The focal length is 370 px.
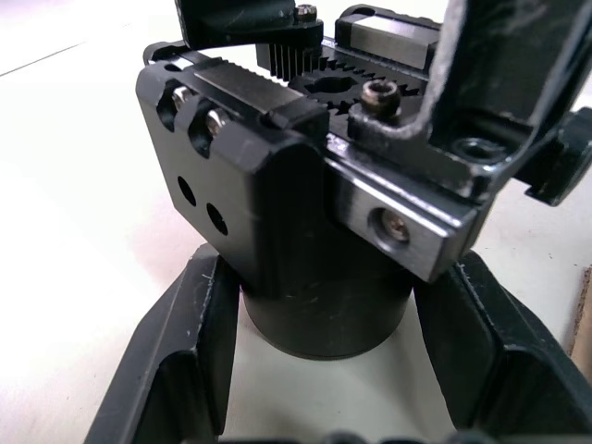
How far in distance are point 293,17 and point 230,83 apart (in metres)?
0.03

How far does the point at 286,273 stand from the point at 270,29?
0.05 meters

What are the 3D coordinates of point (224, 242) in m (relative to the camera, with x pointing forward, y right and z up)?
(0.069, -0.014, -0.004)

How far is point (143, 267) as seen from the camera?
11.1 centimetres

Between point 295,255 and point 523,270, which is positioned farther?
point 523,270

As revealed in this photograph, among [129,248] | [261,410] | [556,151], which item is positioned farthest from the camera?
[129,248]

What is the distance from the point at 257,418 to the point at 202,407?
25mm

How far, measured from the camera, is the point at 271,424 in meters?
0.08

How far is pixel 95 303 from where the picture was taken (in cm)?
10.4

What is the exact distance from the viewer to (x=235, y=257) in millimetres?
68

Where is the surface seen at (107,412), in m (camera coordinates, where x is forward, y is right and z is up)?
(0.052, -0.028, -0.028)

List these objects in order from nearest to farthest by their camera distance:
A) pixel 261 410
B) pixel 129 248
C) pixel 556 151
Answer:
pixel 556 151, pixel 261 410, pixel 129 248

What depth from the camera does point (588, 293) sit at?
0.10 m

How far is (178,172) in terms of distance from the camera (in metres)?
0.07

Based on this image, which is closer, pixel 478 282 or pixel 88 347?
pixel 478 282

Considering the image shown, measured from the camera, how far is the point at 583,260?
11.0 cm

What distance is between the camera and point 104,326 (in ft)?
0.32

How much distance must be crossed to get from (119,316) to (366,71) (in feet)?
0.29

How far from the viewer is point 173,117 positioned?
0.220 ft

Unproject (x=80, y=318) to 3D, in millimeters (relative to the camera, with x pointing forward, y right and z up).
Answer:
(101, -61, -28)

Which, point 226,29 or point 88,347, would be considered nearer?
point 226,29

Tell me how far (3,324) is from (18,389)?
2.2 centimetres

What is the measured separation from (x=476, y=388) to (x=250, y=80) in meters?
0.07
